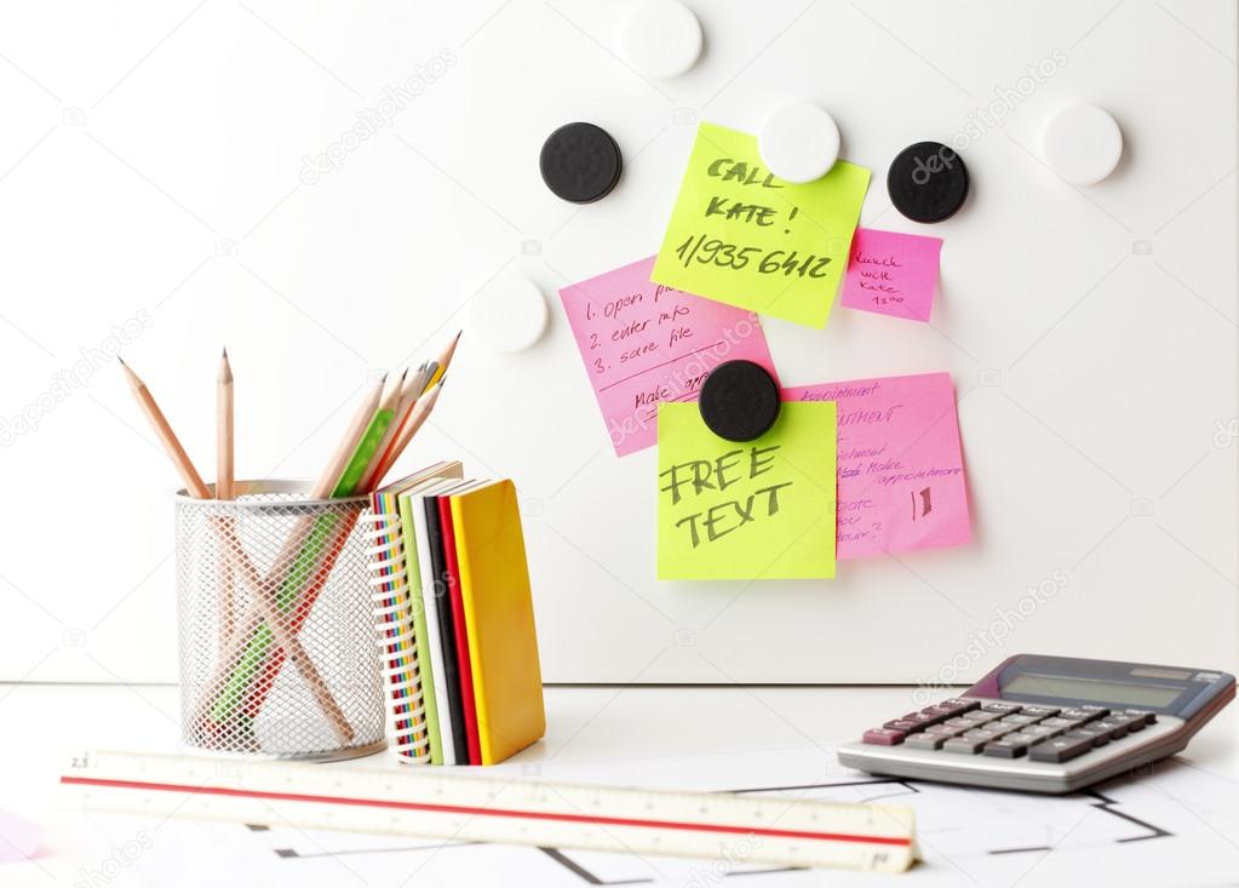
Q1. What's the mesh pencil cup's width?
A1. 0.073 m

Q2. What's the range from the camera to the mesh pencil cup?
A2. 0.773 m

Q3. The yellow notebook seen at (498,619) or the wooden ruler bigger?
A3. The wooden ruler

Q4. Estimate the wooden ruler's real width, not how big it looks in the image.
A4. 0.021 m

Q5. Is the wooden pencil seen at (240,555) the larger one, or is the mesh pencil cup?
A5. The wooden pencil

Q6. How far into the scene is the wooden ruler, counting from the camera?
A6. 0.692 m

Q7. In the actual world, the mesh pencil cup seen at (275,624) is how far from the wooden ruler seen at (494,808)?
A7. 0.132 m

